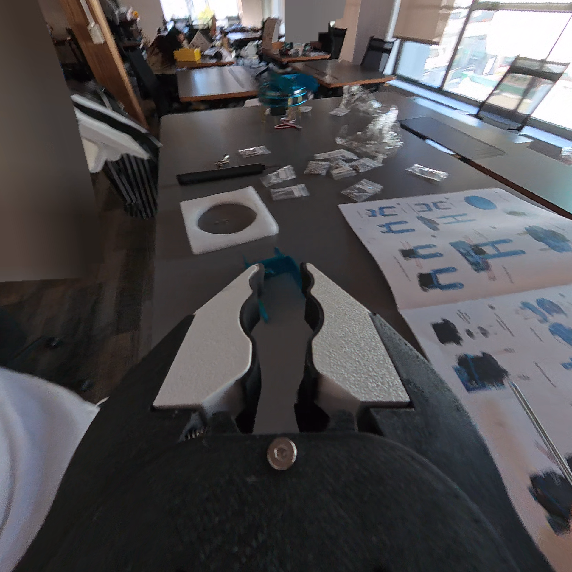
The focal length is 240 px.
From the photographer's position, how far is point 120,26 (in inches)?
173.07

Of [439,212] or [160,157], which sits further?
[160,157]

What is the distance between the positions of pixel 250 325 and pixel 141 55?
343.6 cm

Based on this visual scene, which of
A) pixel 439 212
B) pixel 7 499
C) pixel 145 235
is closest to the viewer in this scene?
pixel 7 499

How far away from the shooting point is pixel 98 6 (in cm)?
238.7

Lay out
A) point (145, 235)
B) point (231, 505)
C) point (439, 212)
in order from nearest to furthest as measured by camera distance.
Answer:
point (231, 505), point (439, 212), point (145, 235)

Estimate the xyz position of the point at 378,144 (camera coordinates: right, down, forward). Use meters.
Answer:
(0.202, -0.309, 0.522)

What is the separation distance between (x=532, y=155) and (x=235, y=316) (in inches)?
28.19

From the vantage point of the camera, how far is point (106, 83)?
268.7cm

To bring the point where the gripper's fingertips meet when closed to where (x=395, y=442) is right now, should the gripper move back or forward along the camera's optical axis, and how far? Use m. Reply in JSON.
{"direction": "back", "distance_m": 0.101}

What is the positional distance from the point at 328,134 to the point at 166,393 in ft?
2.17

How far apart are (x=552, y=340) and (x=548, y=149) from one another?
3575 millimetres

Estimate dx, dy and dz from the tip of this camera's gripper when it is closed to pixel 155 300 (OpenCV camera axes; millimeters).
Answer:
(-143, 29, 114)

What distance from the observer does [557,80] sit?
67.86 inches

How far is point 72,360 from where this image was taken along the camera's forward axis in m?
1.35

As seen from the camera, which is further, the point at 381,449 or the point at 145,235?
the point at 145,235

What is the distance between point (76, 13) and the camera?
229.4 centimetres

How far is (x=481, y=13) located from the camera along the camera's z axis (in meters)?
2.90

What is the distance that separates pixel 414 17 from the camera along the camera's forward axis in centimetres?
351.8

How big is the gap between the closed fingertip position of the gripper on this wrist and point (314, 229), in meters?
0.21

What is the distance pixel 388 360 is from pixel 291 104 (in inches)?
27.13

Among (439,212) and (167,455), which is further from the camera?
(439,212)

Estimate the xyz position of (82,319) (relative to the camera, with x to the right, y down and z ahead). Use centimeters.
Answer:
(-129.6, 21.4, 153.1)

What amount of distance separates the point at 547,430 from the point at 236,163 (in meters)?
0.56

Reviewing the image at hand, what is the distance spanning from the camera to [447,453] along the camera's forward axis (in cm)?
5.4

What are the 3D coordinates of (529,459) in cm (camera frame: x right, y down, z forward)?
(17.4, 12.4, 17.1)

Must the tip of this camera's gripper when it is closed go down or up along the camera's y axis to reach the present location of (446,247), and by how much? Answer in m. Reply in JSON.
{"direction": "up", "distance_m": 0.034}
